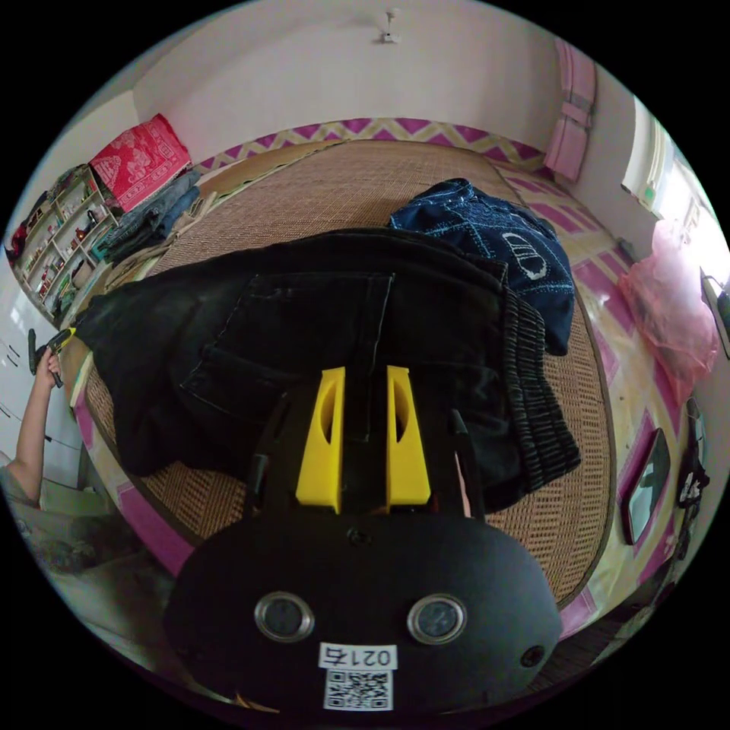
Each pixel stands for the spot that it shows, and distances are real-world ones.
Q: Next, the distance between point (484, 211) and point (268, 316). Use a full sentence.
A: The Euclidean distance from point (484, 211) to point (268, 316) measures 37.2 centimeters.
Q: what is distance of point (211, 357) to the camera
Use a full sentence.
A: Relative to the camera, point (211, 357) sits at a depth of 20.3 centimeters.
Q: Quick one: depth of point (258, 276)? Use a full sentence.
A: In this image, the depth of point (258, 276) is roughly 25.5 centimeters.
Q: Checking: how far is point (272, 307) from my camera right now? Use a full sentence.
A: From the viewpoint of this photo, point (272, 307) is 22.5 centimeters away.
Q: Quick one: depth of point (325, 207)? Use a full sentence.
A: From where the picture was taken, point (325, 207) is about 39.1 centimeters away.
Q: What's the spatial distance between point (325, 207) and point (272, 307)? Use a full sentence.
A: The Euclidean distance from point (325, 207) to point (272, 307) measures 33.4 centimeters.
